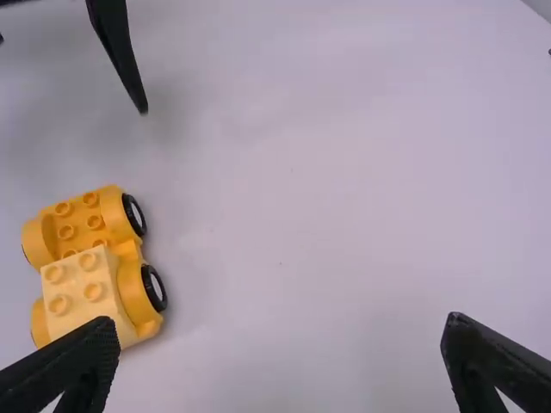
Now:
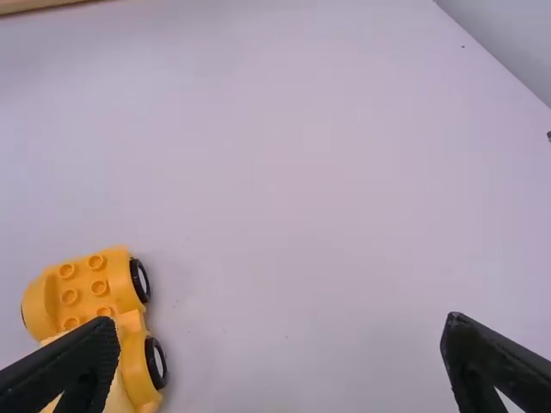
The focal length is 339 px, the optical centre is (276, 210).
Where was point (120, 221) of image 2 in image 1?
[113, 168]
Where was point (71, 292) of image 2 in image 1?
[68, 228]
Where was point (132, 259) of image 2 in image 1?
[124, 194]
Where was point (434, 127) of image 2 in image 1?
[425, 59]
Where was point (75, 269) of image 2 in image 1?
[70, 207]
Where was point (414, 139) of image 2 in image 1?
[405, 72]
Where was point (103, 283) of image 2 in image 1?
[98, 218]
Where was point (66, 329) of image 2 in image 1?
[65, 261]
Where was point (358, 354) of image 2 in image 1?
[351, 277]
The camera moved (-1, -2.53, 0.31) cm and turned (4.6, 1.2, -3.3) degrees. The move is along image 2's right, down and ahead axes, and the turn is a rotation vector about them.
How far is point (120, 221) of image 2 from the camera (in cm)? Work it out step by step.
Same point in image 1: (113, 168)
Lens distortion: small
Without the rotation = (113, 168) rotated by (-4.6, -1.2, 3.3) degrees = (107, 186)
Shift in y = 186 − 221 = -35 px
Pixels from centre = 186 − 210 = -24 px
Depth = (focal length × move down − pixels from centre × move ahead) ÷ shift = (339 × (-2.53) − (-24) × 0.31) ÷ (-35) = (-857.67 − (-7.44)) ÷ (-35) = -850.23 ÷ (-35) = 24.3 cm
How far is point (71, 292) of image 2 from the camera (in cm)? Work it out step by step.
Same point in image 1: (68, 228)
Lens distortion: small
Without the rotation = (68, 228) rotated by (-4.6, -1.2, 3.3) degrees = (55, 243)
Shift in y = 243 − 292 = -49 px
Pixels from centre = 243 − 210 = 33 px
Depth = (focal length × move down − pixels from centre × move ahead) ÷ shift = (339 × (-2.53) − 33 × 0.31) ÷ (-49) = (-857.67 − 10.23) ÷ (-49) = -867.9 ÷ (-49) = 17.7 cm
